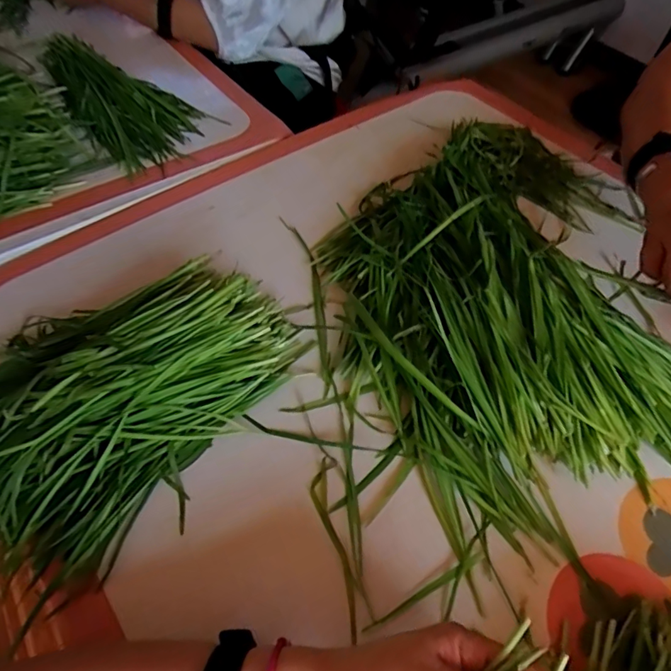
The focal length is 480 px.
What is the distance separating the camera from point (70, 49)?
732 millimetres

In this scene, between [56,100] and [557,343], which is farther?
[56,100]

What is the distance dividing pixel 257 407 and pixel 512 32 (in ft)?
7.226

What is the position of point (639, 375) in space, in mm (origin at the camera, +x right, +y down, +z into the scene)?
(265, 35, 415)

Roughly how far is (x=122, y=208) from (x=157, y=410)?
31.7 centimetres

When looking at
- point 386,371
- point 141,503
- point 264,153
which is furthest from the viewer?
point 264,153

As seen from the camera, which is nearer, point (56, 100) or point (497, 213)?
point (497, 213)

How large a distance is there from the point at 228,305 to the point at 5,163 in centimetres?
38.1

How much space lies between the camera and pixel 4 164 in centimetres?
55.8

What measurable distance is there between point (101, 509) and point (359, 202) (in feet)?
1.436

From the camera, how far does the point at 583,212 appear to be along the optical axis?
598 mm

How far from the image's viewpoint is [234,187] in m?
0.605

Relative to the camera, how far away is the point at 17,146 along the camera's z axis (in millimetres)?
564

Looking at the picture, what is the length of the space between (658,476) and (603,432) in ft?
0.231

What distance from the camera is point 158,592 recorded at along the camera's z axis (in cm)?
34.9

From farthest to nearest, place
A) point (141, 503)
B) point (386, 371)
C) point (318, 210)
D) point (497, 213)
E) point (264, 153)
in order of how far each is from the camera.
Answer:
point (264, 153)
point (318, 210)
point (497, 213)
point (386, 371)
point (141, 503)

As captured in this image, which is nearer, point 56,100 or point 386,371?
point 386,371

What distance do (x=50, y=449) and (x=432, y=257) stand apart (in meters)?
0.370

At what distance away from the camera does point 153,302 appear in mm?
406

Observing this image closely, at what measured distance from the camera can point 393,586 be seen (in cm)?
35.0

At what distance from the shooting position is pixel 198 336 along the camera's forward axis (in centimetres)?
39.3

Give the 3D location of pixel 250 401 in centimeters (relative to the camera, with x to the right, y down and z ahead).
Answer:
(-7.6, 5.9, 42.5)

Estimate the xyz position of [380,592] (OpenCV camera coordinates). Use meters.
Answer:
(0.033, 0.188, 0.347)
